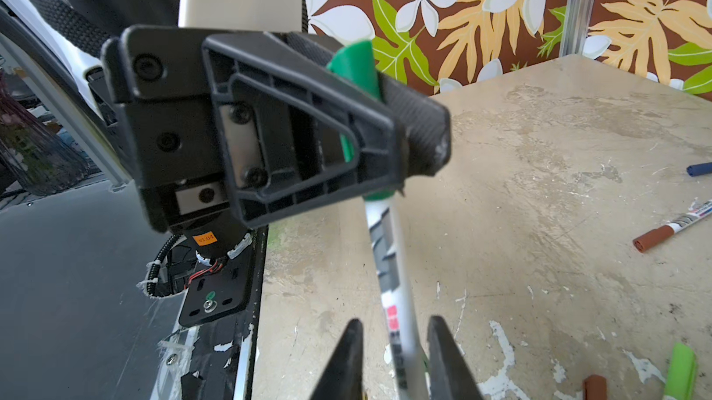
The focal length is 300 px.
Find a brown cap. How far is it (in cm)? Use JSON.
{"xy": [660, 234], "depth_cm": 29.7}
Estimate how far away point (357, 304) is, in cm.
30.8
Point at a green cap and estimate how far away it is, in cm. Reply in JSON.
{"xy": [683, 358], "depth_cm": 21.9}
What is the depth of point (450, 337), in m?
0.081
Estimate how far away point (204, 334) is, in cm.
31.0
